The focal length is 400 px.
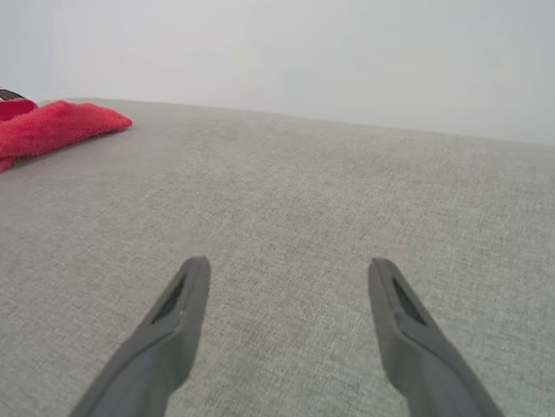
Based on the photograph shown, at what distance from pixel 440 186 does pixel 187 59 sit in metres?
0.579

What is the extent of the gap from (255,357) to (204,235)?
8.4cm

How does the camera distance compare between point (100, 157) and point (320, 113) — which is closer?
point (100, 157)

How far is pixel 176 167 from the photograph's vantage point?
0.934 ft

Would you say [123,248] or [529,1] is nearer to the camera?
[123,248]

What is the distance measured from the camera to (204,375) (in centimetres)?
14.3

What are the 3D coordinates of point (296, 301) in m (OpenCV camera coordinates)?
(0.008, 0.038, 0.165)

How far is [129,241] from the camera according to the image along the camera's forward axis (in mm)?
218

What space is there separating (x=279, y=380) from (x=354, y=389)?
1.01 inches

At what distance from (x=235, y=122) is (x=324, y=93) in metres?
0.289

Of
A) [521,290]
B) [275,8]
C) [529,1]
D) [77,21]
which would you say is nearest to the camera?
[521,290]

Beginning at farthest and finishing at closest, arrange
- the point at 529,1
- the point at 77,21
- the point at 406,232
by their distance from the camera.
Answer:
the point at 77,21 > the point at 529,1 > the point at 406,232

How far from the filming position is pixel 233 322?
0.160 meters

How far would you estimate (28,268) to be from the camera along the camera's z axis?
213 mm

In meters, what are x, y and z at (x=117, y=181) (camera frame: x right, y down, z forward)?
(-0.110, -0.019, 0.279)

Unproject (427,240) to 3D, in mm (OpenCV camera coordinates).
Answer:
(70, 15, 185)

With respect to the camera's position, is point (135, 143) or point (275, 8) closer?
point (135, 143)

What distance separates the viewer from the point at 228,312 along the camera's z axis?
0.541 ft

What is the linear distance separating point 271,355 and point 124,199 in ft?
0.523

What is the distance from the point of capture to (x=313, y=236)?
0.651 feet

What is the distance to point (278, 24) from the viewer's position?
1.924ft

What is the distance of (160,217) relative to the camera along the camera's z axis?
0.233m

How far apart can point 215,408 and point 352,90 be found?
0.524 meters
